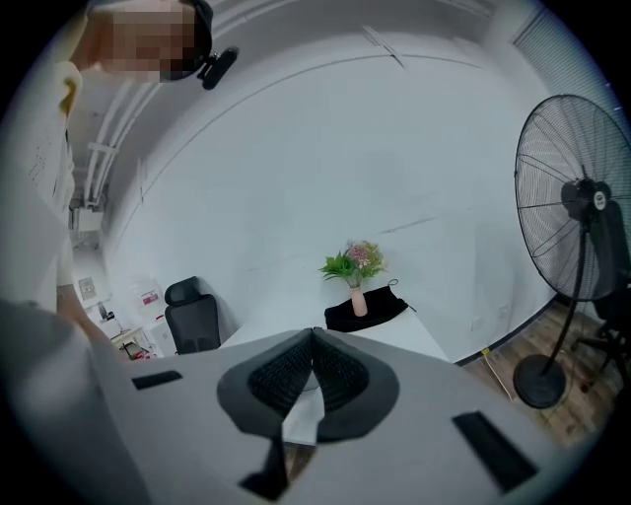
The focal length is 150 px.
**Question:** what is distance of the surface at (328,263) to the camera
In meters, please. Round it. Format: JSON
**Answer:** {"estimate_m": 0.57}

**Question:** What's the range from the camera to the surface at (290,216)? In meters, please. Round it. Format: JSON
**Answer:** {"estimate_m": 0.71}

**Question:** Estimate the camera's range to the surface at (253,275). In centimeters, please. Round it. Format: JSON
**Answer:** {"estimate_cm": 80}

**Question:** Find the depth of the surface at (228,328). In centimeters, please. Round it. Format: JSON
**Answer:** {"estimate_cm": 92}

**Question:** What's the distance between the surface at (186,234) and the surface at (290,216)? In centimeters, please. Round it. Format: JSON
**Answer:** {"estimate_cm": 82}

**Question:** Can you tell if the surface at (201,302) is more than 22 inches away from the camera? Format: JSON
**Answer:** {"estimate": true}

